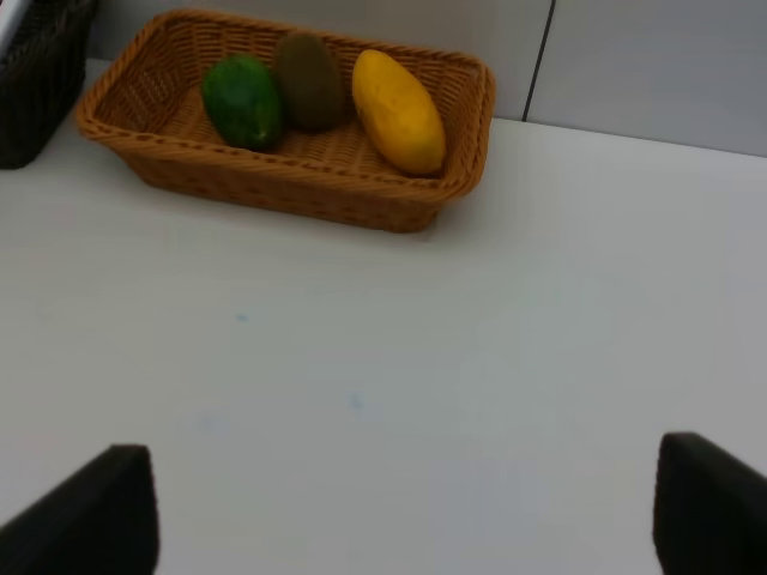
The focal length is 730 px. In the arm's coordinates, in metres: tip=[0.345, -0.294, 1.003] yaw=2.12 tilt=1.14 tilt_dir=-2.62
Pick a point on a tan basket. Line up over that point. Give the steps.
Tan basket: pixel (396, 204)
Where the gripper would land: below the image
Offset right in the image ≈ 0.031 m
Offset up in the image ≈ 0.342 m
Image right, in the arm's axes = (cos(yaw), sin(yaw)) = (cos(2.12), sin(2.12)) = (-0.522, 0.853)
Image up, in the arm's axes = (-sin(yaw), cos(yaw)) = (-0.853, -0.522)
Move = offset right × image right + offset up × image up = 0.031 × (-0.522, 0.853) + 0.342 × (-0.853, -0.522) = (-0.308, -0.152) m
New position = tip + move = (0.345, -0.294) + (-0.308, -0.152) = (0.037, -0.446) m
Distance to move = √((-0.308)² + (-0.152)²) = 0.343 m
Lined up to begin with (within 0.02 m)? 0.343 ≥ 0.02, so no
